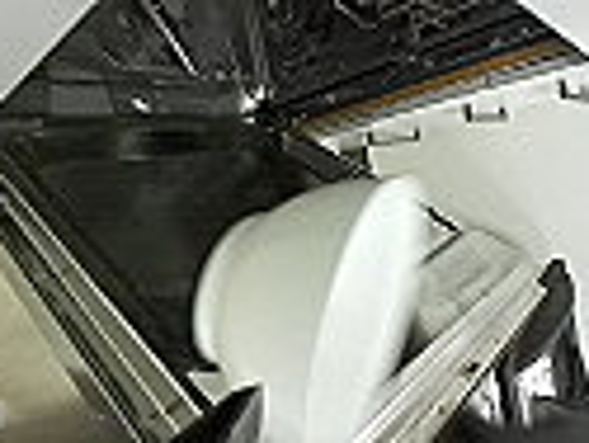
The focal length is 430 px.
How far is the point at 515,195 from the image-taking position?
1149mm

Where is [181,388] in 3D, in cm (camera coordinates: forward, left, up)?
(34.9, 8.9, -13.4)

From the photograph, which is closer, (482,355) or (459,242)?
(482,355)

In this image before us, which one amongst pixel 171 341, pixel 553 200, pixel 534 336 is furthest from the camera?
pixel 553 200

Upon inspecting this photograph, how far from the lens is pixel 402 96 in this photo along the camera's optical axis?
0.85 metres

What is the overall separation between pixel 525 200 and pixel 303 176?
25.56 inches

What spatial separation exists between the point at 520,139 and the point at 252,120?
2.325 feet

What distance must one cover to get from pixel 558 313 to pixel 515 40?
0.58 meters

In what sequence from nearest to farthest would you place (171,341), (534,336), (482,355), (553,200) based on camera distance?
(171,341)
(482,355)
(534,336)
(553,200)

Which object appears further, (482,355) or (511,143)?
(511,143)

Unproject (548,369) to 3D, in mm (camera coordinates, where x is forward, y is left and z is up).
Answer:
(798, -495, -289)

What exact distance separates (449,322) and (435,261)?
0.11 meters

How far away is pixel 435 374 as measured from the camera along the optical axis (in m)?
0.44

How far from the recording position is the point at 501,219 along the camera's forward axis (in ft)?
3.90

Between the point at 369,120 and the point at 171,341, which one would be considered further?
the point at 369,120

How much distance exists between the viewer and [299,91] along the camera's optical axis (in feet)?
3.20

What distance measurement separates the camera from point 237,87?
96.7cm

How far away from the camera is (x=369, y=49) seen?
844 millimetres

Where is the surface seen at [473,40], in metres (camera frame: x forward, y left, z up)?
(0.716, -0.308, 0.313)

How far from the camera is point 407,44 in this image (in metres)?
0.79

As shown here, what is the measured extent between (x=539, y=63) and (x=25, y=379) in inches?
42.20

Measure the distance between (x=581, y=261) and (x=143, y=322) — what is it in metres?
1.13

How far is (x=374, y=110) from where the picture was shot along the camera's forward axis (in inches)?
35.22
